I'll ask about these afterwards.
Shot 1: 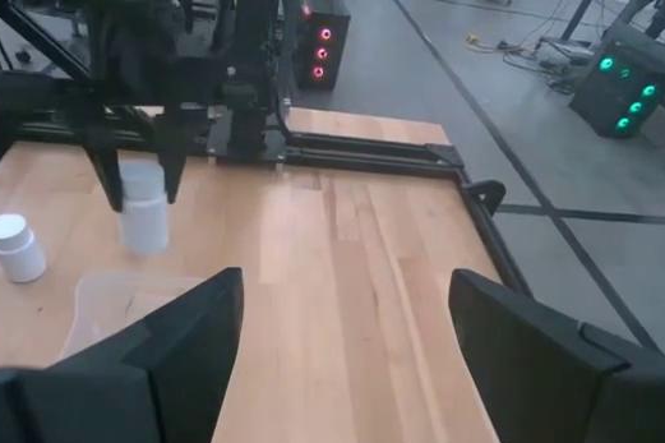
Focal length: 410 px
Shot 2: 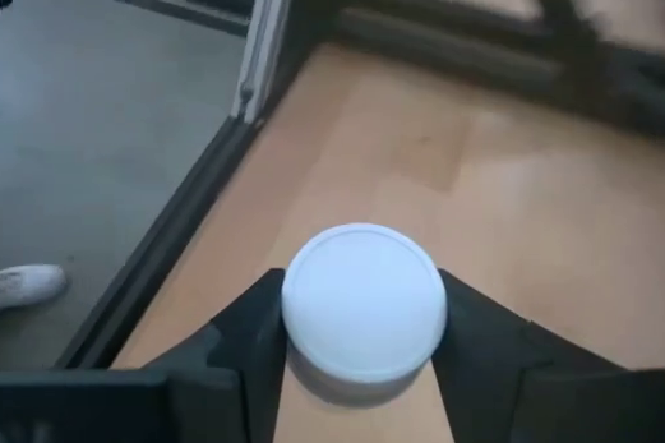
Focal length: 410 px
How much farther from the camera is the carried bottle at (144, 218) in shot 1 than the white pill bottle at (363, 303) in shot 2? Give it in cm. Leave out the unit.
24.6
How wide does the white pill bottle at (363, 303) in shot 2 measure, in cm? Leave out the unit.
3.3
